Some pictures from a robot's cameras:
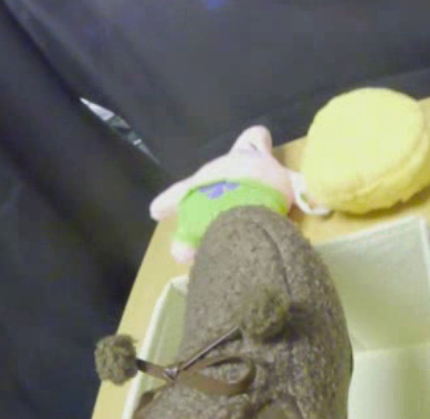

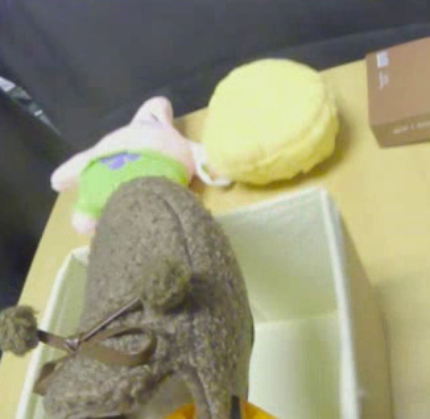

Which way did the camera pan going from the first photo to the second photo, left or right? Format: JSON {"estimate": "right"}
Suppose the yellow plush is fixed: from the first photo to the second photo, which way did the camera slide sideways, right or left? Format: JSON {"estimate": "right"}
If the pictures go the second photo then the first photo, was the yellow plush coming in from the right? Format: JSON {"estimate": "no"}
